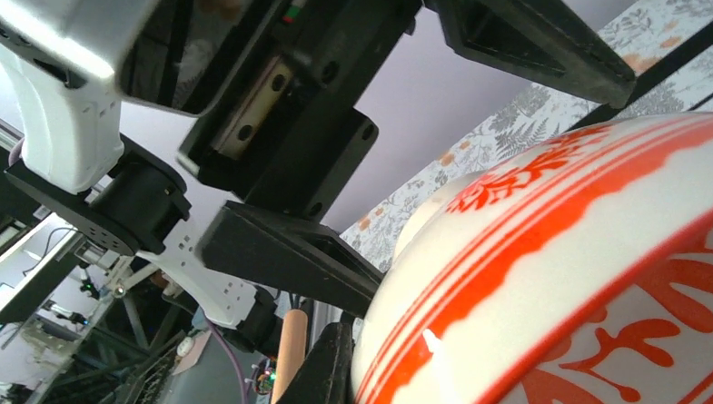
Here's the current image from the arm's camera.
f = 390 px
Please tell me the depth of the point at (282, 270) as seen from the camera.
116 millimetres
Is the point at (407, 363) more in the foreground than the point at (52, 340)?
yes
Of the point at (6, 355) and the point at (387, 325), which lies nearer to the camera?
the point at (387, 325)
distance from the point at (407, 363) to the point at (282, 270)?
68 millimetres
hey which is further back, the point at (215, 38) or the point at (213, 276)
the point at (213, 276)
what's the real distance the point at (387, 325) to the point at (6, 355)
3649 millimetres
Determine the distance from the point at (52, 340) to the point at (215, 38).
3570 millimetres
